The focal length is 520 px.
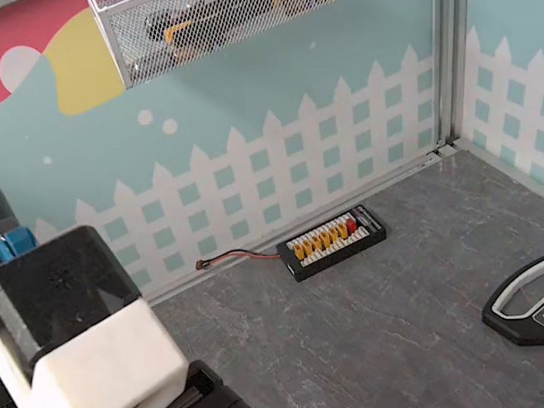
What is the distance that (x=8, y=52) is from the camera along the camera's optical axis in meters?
0.608

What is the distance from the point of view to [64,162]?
689 millimetres

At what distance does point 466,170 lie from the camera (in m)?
0.837

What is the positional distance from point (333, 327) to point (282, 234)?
253 millimetres

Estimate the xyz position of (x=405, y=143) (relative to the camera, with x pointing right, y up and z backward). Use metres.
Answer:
(0.228, 0.093, -0.944)

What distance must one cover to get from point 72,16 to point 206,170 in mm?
270

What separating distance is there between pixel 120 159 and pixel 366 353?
41.2 centimetres

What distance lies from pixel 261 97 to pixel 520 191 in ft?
1.290

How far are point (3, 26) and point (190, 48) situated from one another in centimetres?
23.3

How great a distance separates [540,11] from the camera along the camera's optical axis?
28.31 inches

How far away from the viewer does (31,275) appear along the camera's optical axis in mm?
120

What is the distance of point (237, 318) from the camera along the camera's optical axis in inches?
27.33

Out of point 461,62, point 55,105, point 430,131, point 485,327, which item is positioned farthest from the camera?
point 430,131

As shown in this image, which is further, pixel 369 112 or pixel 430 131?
pixel 430 131

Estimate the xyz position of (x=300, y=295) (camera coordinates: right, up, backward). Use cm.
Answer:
(3.6, -12.0, -70.4)

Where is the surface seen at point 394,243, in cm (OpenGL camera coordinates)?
(17.0, -5.6, -74.5)

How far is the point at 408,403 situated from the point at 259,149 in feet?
1.384

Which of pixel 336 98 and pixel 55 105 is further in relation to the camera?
pixel 336 98

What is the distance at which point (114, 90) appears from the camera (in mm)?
681

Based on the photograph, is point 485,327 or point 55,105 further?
point 55,105

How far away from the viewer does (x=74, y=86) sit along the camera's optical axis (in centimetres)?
65.6

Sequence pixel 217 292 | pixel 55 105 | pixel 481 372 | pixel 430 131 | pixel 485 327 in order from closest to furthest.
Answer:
pixel 481 372 → pixel 485 327 → pixel 55 105 → pixel 217 292 → pixel 430 131

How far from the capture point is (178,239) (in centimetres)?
82.2
